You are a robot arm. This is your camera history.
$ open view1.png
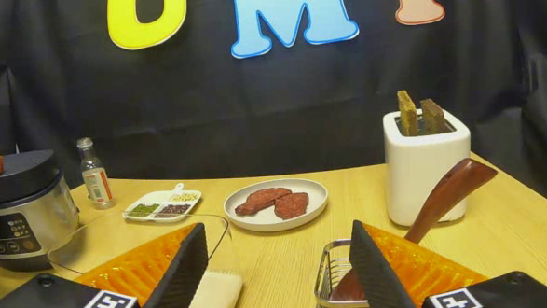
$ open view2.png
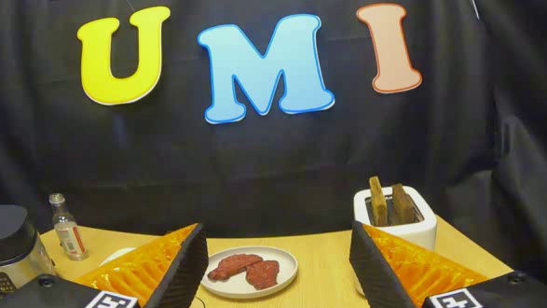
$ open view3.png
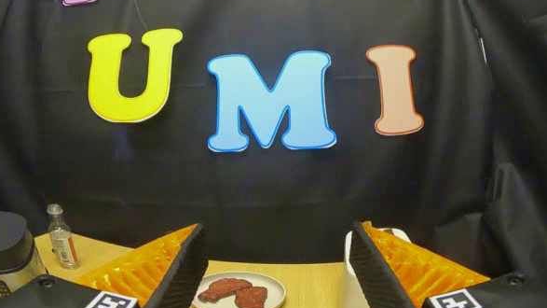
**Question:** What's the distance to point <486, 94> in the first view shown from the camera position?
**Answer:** About 0.679 metres

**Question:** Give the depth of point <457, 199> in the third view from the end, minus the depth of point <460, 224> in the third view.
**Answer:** -0.579 metres

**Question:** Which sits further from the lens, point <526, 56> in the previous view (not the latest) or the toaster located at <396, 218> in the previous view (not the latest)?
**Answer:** Point <526, 56> in the previous view (not the latest)

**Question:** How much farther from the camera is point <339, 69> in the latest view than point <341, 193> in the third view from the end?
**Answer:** 0.211 metres

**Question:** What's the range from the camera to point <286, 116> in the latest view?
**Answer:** About 0.788 metres

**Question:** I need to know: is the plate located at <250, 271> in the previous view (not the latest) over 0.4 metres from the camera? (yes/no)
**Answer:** Yes

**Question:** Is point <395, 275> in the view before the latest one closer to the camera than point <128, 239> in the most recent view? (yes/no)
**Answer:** Yes

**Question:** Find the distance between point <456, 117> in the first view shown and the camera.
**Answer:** About 0.738 metres

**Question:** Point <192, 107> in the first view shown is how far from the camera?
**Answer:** About 0.781 metres

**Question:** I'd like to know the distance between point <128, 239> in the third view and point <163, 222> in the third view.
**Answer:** About 0.153 metres

